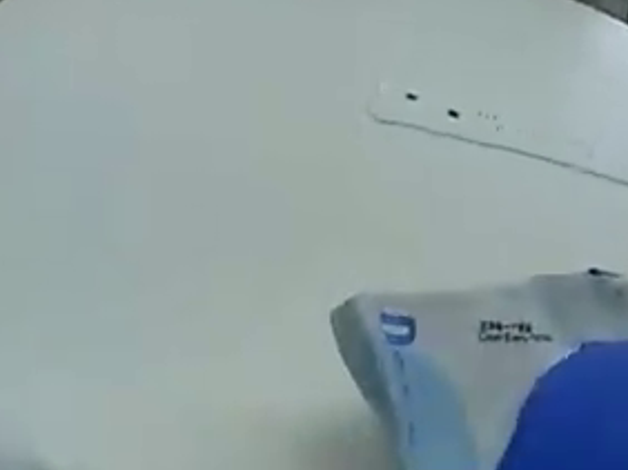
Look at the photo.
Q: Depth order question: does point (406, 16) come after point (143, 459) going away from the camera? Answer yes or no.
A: yes
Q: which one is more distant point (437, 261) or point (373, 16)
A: Point (373, 16) is deeper.
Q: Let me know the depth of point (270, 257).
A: Depth: 221 millimetres.
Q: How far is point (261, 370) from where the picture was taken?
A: I'd say 182 millimetres.
